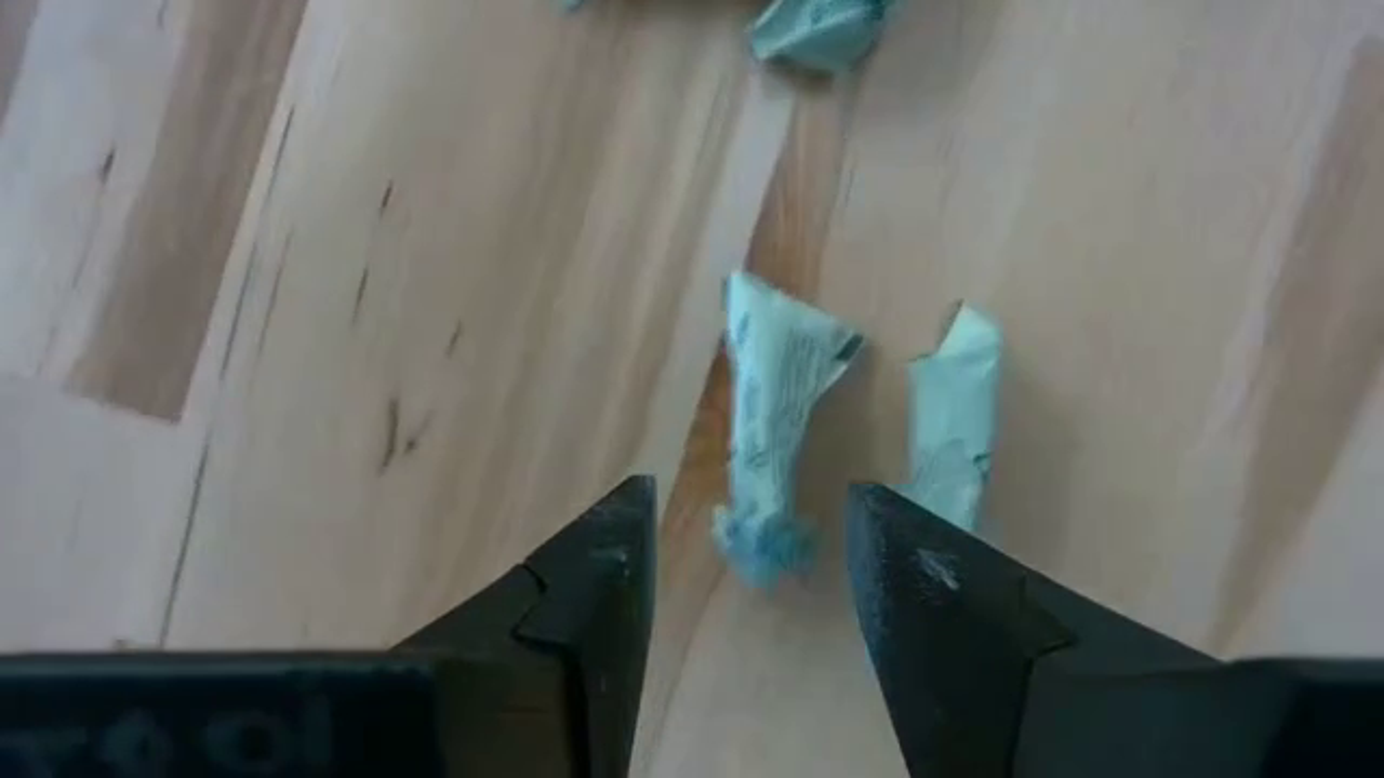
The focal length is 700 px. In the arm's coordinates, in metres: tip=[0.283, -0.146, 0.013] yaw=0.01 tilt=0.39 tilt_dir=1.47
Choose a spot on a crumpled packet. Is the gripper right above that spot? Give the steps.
Crumpled packet: pixel (770, 422)
Spot straight below the gripper: (756, 511)
Gap right in the image ≈ 0.002 m
Gap up in the image ≈ 0.014 m
Image right, in the arm's axes = (cos(yaw), sin(yaw)) = (cos(0.01), sin(0.01)) = (1.000, 0.010)
Image up, in the arm's axes = (-sin(yaw), cos(yaw)) = (-0.010, 1.000)
Move = gap right × image right + gap up × image up = 0.002 × (1.000, 0.010) + 0.014 × (-0.010, 1.000) = (0.002, 0.014) m
Target = tip + move = (0.283, -0.146) + (0.002, 0.014) = (0.285, -0.132) m
Distance to move = √(0.002² + 0.014²) = 0.014 m
Lined up (within 0.02 m)? 0.014 < 0.02, so yes
